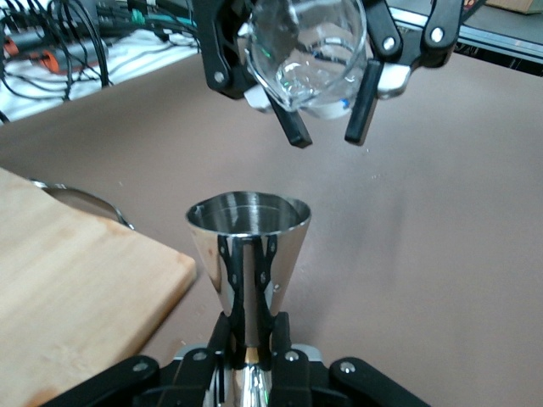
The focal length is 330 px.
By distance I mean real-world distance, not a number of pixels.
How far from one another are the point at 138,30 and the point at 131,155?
46.0 centimetres

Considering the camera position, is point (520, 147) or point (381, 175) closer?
point (381, 175)

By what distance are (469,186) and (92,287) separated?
426mm

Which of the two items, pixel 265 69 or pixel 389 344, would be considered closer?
pixel 265 69

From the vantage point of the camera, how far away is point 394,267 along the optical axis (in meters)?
0.292

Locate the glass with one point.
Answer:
(309, 55)

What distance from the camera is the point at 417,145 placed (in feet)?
1.566

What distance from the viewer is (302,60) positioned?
0.577 feet

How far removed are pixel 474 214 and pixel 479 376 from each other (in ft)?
0.655

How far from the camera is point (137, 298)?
0.696 feet

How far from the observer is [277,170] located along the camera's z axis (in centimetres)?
37.5

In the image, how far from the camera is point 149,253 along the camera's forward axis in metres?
0.240

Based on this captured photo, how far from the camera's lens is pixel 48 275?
21.5 centimetres

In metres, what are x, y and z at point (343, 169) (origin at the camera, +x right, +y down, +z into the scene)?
(0.083, -0.046, 0.400)

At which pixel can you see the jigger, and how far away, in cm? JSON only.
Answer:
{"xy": [249, 246], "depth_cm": 10.2}

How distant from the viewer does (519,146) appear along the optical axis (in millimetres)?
534

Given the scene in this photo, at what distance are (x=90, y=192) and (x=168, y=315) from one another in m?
0.143

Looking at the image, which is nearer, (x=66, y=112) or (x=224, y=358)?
(x=224, y=358)

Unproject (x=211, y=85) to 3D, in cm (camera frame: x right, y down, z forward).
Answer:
(-3.7, -7.1, 19.2)
